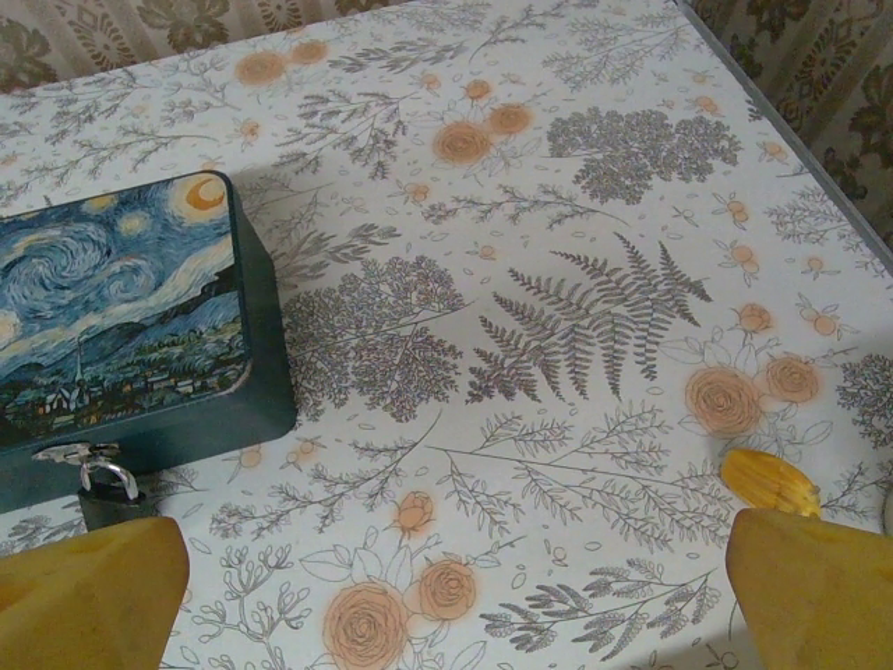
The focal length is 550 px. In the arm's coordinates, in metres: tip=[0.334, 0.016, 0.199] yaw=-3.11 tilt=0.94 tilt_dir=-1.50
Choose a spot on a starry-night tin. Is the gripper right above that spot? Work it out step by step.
Starry-night tin: pixel (126, 314)
Going straight down, the gripper lands at: (477, 597)
Error right in the picture: about -0.153 m
Error up in the picture: about 0.115 m
Picture right, in the arm's axes = (cos(yaw), sin(yaw)) = (cos(-3.11), sin(-3.11)) = (-1.000, -0.032)
Picture up, in the arm's axes = (-sin(yaw), cos(yaw)) = (0.032, -1.000)
Move = error right * picture right + error up * picture up = -0.153 * (-1.000, -0.032) + 0.115 * (0.032, -1.000) = (0.157, -0.110) m
Target = tip + move = (0.334, 0.016) + (0.157, -0.110) = (0.491, -0.094) m
Distance to move = sqrt(0.157^2 + (-0.110)^2) = 0.192 m
Lined up (within 0.02 m)? 0.192 >= 0.02, so no
